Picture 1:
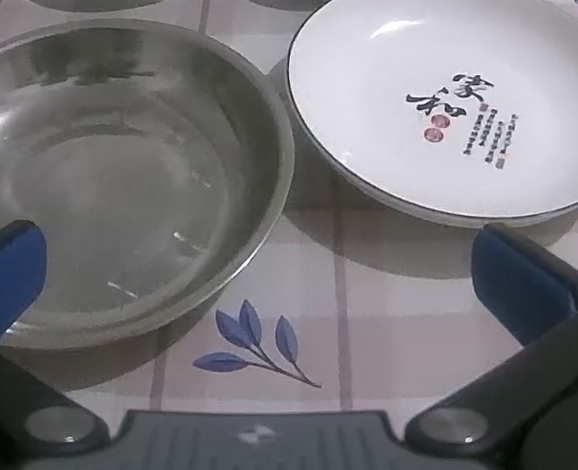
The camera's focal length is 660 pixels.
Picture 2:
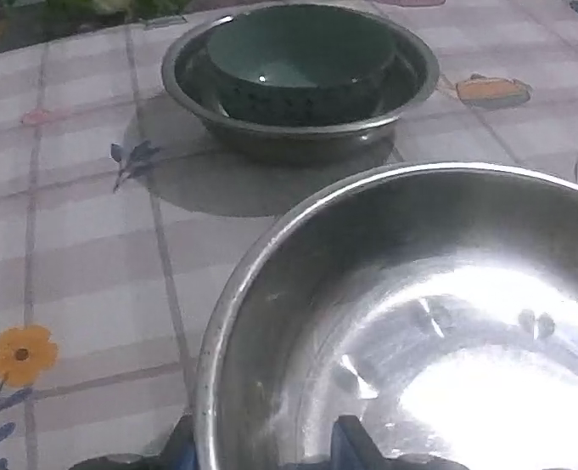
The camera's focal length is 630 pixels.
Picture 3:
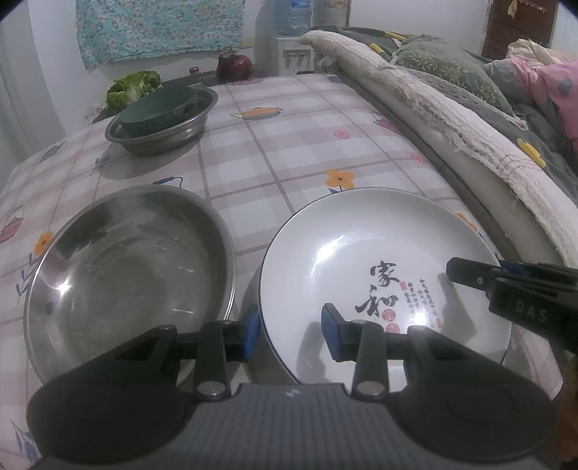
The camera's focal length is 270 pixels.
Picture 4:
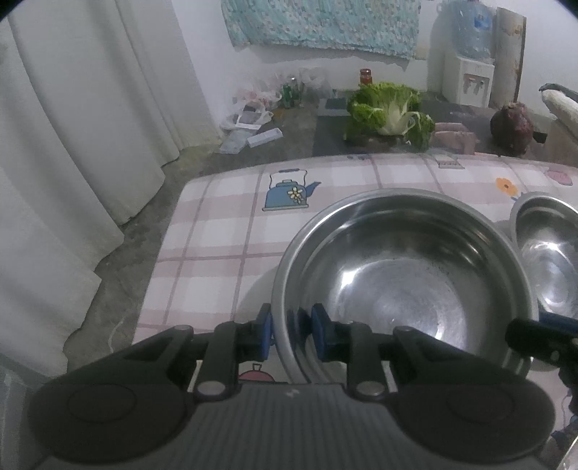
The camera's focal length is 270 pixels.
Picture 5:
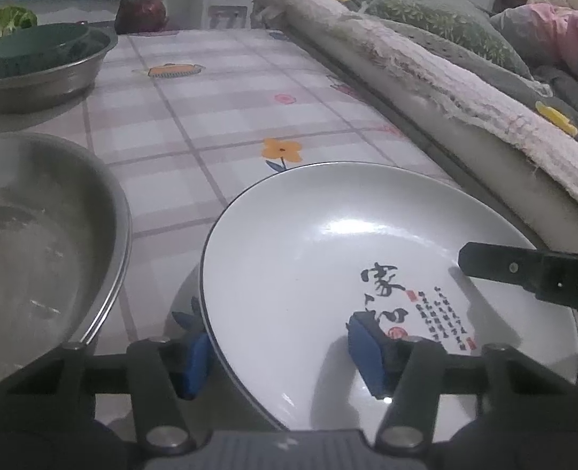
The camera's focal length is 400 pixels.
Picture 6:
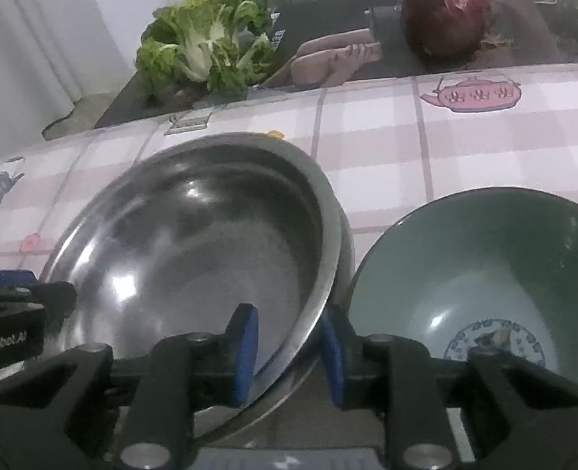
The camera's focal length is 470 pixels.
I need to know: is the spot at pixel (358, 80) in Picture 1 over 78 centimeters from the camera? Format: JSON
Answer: {"value": false}
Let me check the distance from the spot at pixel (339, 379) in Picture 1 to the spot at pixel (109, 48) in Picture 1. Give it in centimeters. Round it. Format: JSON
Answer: {"value_cm": 21}
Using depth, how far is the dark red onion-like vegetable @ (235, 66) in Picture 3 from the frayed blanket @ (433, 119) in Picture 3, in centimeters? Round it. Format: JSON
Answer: {"value_cm": 49}
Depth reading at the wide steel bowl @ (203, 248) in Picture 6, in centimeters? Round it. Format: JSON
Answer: {"value_cm": 23}
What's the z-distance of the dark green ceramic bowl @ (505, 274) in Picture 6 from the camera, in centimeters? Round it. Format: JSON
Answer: {"value_cm": 20}
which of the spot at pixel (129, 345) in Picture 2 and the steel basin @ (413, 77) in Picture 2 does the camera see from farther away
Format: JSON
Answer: {"value": "steel basin @ (413, 77) in Picture 2"}
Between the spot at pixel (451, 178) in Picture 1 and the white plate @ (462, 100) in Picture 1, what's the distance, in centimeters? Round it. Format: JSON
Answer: {"value_cm": 6}
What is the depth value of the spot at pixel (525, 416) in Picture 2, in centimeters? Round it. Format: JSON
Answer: {"value_cm": 19}
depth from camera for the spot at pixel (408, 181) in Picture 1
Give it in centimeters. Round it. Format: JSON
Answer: {"value_cm": 32}
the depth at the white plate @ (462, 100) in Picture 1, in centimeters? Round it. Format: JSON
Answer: {"value_cm": 35}
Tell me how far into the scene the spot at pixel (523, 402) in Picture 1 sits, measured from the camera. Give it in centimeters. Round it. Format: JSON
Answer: {"value_cm": 7}
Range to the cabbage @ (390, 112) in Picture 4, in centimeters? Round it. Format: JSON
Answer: {"value_cm": 41}
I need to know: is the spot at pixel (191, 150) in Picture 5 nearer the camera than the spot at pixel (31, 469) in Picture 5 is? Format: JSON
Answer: {"value": false}
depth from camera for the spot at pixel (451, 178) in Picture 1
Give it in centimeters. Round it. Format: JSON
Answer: {"value_cm": 32}
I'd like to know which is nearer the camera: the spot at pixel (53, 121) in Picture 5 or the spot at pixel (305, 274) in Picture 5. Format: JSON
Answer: {"value": "spot at pixel (305, 274) in Picture 5"}
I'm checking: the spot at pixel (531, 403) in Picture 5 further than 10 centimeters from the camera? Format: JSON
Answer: {"value": false}
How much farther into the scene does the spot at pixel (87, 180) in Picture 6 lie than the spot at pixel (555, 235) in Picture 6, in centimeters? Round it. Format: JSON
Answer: {"value_cm": 20}
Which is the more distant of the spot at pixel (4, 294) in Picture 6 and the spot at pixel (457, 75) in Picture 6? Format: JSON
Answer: {"value": "spot at pixel (457, 75) in Picture 6"}
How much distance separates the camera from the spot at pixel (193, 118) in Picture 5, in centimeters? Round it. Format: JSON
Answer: {"value_cm": 32}
